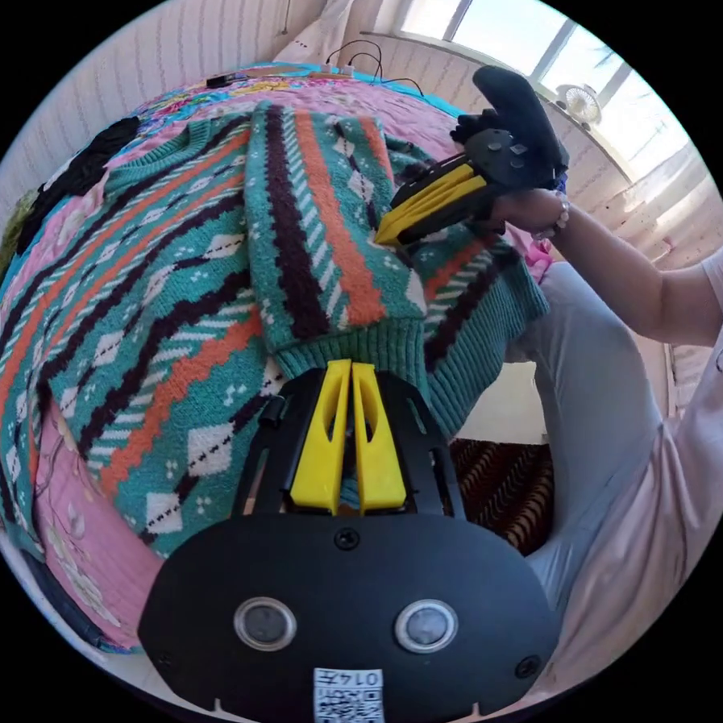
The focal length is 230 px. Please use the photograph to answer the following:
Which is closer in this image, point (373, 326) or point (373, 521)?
point (373, 521)

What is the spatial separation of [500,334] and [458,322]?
67 millimetres

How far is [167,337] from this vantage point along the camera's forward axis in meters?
0.127

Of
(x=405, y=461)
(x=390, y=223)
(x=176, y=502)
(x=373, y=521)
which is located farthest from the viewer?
(x=390, y=223)

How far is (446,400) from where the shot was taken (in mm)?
186

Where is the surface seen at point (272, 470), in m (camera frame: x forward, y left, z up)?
(0.065, 0.029, -0.035)

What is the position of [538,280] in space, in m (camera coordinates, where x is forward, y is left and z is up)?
(0.295, -0.294, 0.135)

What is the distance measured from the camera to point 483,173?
115mm

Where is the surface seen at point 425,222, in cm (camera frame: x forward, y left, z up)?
(14.6, -4.7, 10.3)

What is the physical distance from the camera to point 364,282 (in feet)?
0.528

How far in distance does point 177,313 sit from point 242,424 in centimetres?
9.8

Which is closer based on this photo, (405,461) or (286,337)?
(405,461)

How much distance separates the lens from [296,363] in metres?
0.151

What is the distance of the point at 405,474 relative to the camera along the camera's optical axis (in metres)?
0.068

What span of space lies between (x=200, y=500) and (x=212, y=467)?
0.101ft

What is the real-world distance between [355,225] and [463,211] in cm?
9.6

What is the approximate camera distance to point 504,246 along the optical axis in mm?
233

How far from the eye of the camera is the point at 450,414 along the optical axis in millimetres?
189

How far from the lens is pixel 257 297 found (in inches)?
6.08

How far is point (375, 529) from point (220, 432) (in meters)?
0.126

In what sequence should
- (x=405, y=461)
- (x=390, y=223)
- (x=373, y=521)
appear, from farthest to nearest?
(x=390, y=223), (x=405, y=461), (x=373, y=521)

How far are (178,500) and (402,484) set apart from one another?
0.542 feet

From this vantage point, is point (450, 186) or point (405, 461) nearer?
point (405, 461)
